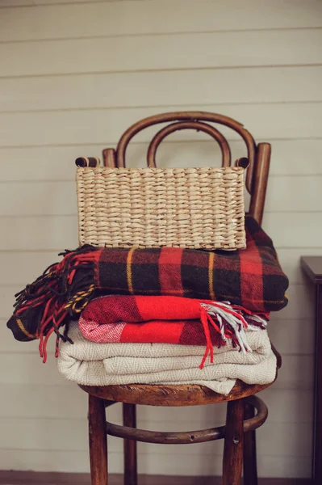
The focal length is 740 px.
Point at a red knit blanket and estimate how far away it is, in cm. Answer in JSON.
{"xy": [169, 322], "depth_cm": 133.7}
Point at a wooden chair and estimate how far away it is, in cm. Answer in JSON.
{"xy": [183, 396], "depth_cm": 133.4}
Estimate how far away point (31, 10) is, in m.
1.898
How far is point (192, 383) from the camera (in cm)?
133.9
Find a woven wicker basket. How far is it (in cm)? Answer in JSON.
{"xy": [161, 207], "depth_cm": 148.0}
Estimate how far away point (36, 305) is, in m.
1.384
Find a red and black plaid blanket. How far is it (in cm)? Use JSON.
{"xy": [150, 279], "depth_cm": 136.2}
